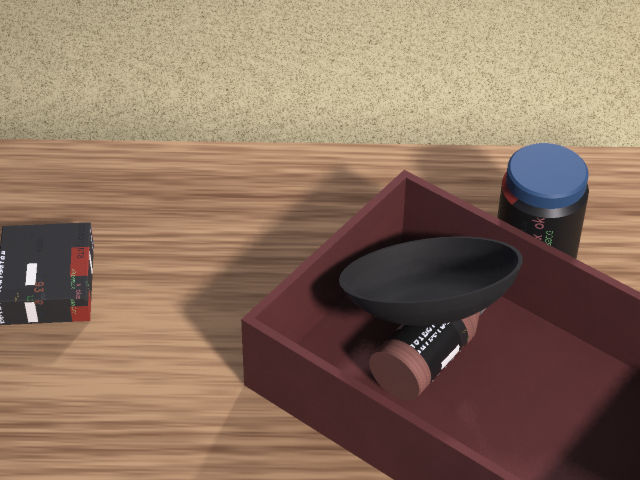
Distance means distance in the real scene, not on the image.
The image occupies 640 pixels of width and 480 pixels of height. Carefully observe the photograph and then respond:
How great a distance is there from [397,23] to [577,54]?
30.4cm

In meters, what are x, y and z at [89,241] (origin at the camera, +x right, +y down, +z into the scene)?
(-0.183, 0.001, 1.189)

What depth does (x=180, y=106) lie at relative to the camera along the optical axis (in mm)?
2365

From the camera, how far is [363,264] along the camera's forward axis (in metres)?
1.13

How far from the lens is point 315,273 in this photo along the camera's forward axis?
3.675 feet

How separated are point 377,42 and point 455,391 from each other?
1.44 meters

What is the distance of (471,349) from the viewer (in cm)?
114.6

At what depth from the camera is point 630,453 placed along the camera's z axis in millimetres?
1079

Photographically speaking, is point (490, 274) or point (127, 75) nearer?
point (490, 274)

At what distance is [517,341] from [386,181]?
0.20 metres

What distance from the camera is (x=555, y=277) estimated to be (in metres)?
1.13

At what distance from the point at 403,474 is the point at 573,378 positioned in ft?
0.54

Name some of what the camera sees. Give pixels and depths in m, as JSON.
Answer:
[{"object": "jar", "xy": [546, 195], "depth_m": 1.120}, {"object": "box", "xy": [46, 273], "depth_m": 1.164}]

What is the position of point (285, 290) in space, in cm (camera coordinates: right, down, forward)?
(-2.5, 3.7, 109.2)

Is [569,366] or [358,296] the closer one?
[358,296]

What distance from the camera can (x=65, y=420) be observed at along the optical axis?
1099mm

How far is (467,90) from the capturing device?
7.869 ft

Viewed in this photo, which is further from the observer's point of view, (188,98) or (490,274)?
(188,98)
